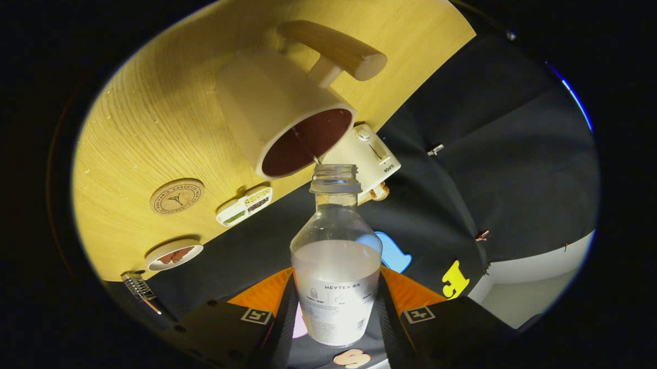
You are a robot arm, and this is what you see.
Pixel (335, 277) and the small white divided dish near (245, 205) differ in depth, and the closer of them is pixel (335, 277).
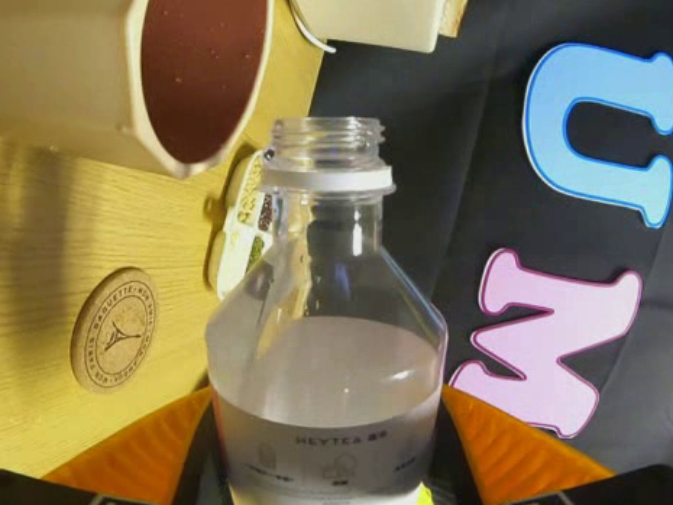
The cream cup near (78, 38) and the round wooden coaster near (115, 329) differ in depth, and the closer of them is the cream cup.
